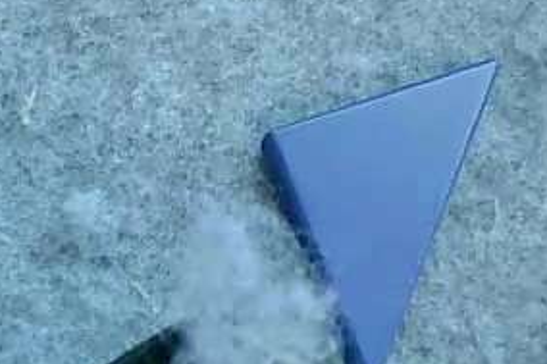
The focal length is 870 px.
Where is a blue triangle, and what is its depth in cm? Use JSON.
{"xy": [364, 172], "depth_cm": 14.6}
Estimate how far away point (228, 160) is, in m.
0.151
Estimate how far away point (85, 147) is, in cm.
14.8
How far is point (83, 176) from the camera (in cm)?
14.7
